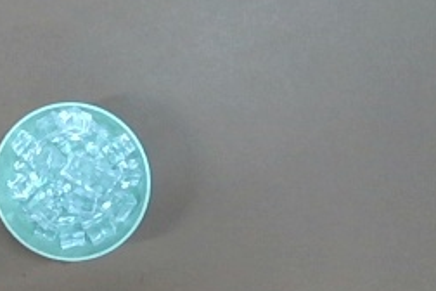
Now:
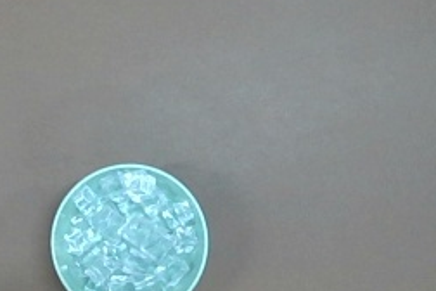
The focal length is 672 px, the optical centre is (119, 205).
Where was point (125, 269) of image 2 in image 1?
[72, 209]
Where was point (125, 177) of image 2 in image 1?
[60, 116]
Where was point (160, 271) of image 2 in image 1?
[106, 207]
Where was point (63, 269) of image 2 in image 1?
[9, 216]
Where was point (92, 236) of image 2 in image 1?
[36, 179]
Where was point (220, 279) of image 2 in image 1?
[172, 209]
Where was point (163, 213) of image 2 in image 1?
[104, 149]
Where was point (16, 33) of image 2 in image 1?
out of view
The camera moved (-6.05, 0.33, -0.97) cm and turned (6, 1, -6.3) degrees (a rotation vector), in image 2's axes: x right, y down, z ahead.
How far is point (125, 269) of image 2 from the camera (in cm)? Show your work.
In image 1: (72, 209)
Lens distortion: small
Without the rotation = (72, 209) rotated by (-6, -1, 6.3) degrees = (56, 274)
Shift in x = 56 - 125 = -69 px
Pixels from centre = 56 - 119 = -63 px
Depth = (focal length × move right - pixels from centre × move ahead) / shift = (672 × (-6.05) - (-63) × (-0.97)) / (-69) = (-4065.6 - 61.11) / (-69) = -4126.71 / (-69) = 59.8 cm
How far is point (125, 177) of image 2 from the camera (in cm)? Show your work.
In image 1: (60, 116)
Lens distortion: small
Without the rotation = (60, 116) rotated by (-6, -1, 6.3) degrees = (55, 180)
Shift in x = 55 - 125 = -70 px
Pixels from centre = 55 - 119 = -64 px
Depth = (focal length × move right - pixels from centre × move ahead) / shift = (672 × (-6.05) - (-64) × (-0.97)) / (-70) = (-4065.6 - 62.08) / (-70) = -4127.68 / (-70) = 59.0 cm
